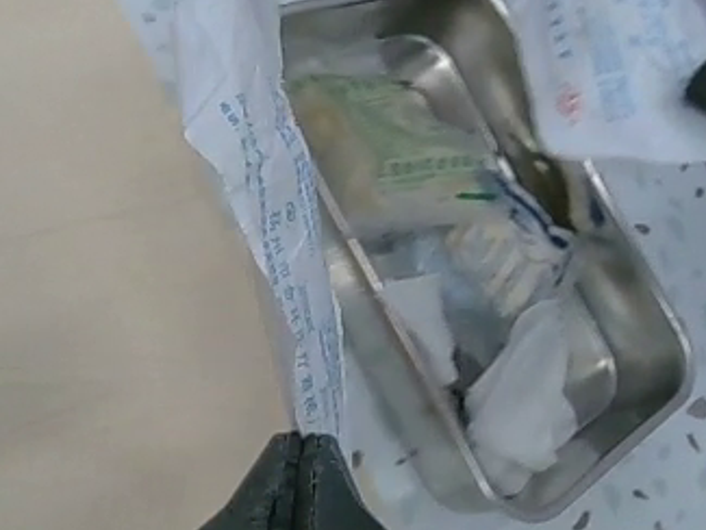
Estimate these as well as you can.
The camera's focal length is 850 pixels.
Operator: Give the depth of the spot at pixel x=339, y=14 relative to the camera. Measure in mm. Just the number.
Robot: 386
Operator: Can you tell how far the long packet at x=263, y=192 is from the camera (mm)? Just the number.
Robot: 131
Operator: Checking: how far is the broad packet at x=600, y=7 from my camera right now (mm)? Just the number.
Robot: 236
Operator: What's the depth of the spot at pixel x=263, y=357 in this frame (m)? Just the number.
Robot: 0.341
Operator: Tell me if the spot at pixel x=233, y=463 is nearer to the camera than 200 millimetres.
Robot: nope
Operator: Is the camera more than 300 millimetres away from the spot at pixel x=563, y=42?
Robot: nope
